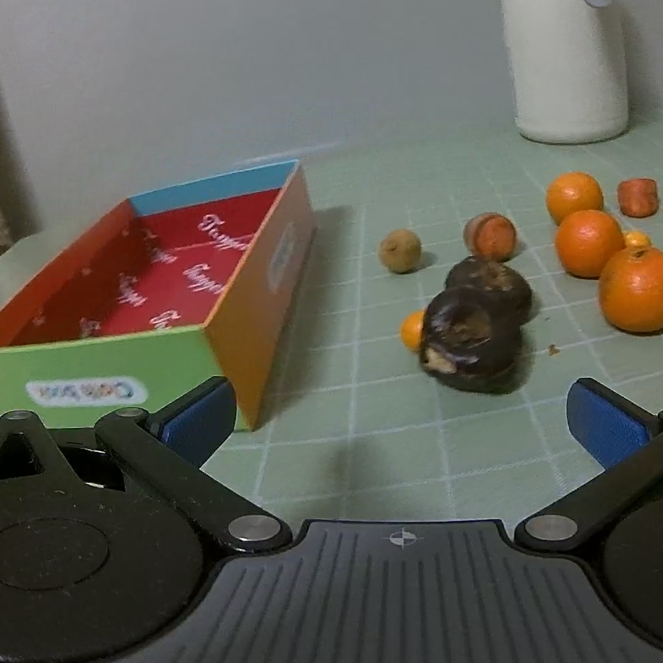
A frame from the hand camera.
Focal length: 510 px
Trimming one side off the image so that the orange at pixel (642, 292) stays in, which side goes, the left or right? Left
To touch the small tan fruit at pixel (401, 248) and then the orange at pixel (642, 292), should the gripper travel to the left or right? Right
